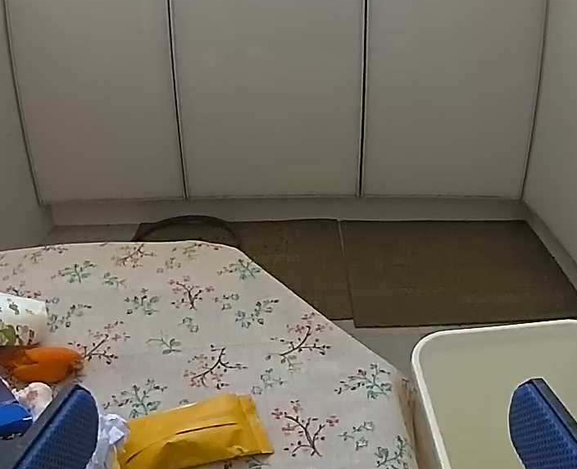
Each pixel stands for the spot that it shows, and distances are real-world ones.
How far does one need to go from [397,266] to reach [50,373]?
30.74 inches

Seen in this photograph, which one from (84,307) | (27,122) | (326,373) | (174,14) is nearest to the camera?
(326,373)

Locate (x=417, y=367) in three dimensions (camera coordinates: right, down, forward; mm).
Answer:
(113, 117, 427)

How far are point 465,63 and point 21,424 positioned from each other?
1.028 meters

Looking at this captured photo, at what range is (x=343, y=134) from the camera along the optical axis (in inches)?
42.91

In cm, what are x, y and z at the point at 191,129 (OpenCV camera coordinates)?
(-21.4, -23.0, 109.2)

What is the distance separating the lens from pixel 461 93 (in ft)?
3.382

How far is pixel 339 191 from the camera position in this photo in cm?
116.0

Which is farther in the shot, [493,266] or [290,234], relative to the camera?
[290,234]

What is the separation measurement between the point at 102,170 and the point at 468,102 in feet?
2.792

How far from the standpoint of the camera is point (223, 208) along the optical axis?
1213mm

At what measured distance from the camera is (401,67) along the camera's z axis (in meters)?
1.010

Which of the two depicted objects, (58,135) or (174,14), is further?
(58,135)

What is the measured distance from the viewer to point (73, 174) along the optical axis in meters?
1.153

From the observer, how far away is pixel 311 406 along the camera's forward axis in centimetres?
40.1

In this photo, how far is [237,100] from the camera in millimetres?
1057

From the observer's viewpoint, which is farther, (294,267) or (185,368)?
(294,267)

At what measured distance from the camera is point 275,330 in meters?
0.492

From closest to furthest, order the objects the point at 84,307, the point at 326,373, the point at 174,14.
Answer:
the point at 326,373, the point at 84,307, the point at 174,14

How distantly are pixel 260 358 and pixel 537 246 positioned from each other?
89.5cm

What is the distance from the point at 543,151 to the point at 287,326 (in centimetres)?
81.9

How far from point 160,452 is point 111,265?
297mm

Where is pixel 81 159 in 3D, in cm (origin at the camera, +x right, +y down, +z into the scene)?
(-49.2, -18.0, 113.1)
